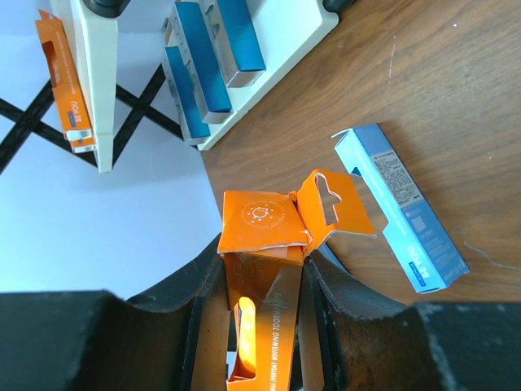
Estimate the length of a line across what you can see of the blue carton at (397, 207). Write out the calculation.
Physical size: about 15.8 cm
Endpoints: (350, 130), (446, 286)
Apparent size = sqrt((446 - 350)^2 + (286 - 130)^2) = 183 px
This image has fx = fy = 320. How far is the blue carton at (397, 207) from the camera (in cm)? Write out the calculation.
Depth = focal length * physical size / apparent size = 320 * 15.8 / 183 = 27.6 cm
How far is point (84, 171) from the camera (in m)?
0.711
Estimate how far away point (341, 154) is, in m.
0.317
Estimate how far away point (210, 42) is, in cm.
51.4
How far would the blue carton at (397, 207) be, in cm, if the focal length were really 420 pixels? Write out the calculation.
Depth = focal length * physical size / apparent size = 420 * 15.8 / 183 = 36.3 cm
